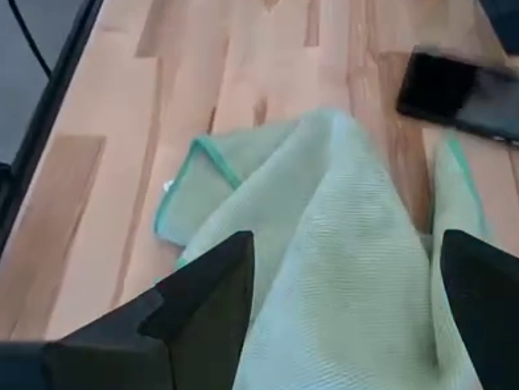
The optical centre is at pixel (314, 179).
[request] Locate the phone in 3D relative to the camera. Output x, y, z in mm, where the axes are x forward, y right, z up.
[reply] (370, 175, 63)
